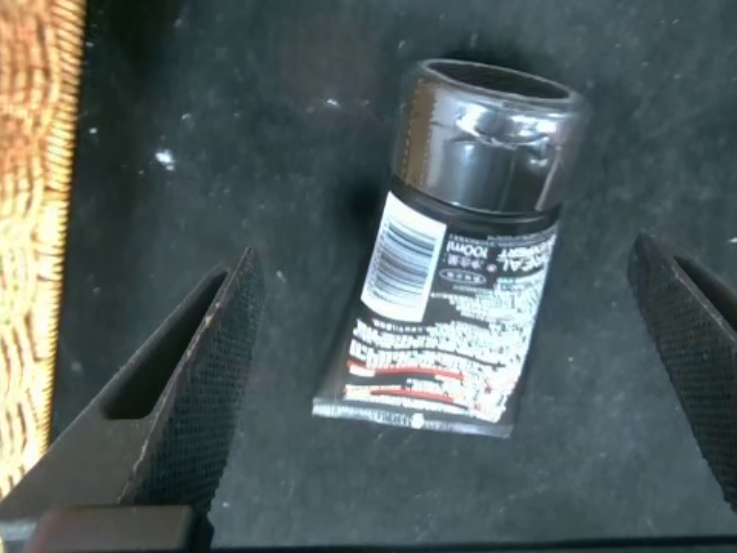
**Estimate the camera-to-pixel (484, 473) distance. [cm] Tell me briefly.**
In camera coordinates, pixel (484, 473) has a depth of 19.7 cm.

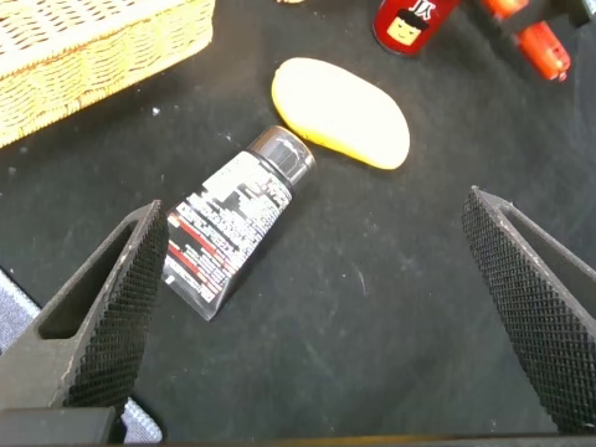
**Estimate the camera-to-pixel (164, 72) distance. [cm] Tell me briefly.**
In camera coordinates, pixel (164, 72) has a depth of 30.9 cm.

